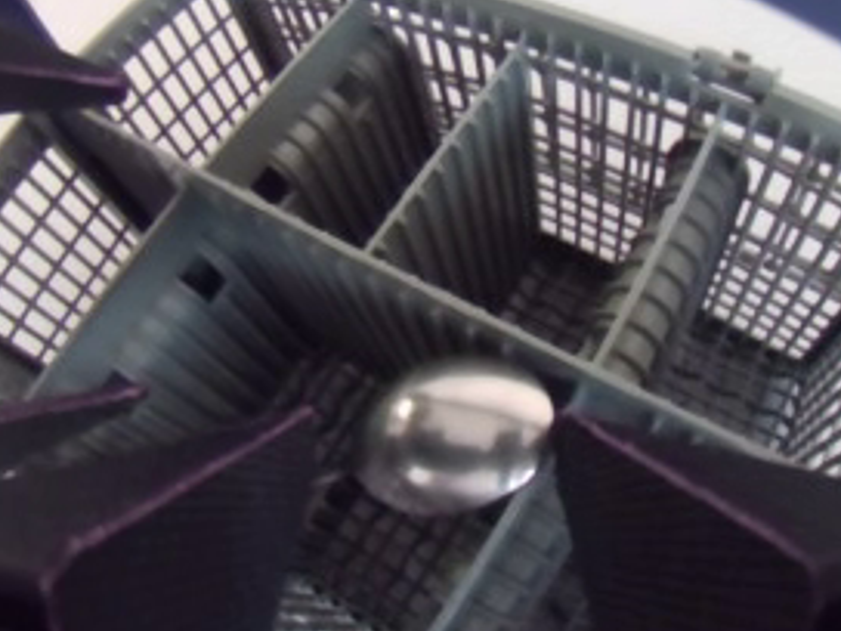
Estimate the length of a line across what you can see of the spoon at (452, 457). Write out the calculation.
Real size ~ 2.7 cm
Edges: (452, 360), (452, 515)
Size in the image = 515 - 360 = 155 px
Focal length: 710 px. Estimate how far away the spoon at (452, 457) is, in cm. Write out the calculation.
Distance from the camera = focal length * real size / size in the image = 710 * 2.7 / 155 = 12.4 cm
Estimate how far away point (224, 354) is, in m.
0.186
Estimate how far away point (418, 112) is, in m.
0.208
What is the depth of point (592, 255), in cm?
22.7
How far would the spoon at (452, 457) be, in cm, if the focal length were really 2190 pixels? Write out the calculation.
Distance from the camera = focal length * real size / size in the image = 2190 * 2.7 / 155 = 38.1 cm
